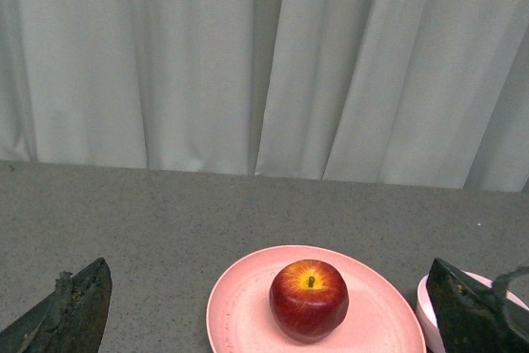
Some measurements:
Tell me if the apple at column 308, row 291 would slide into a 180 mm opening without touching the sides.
Yes.
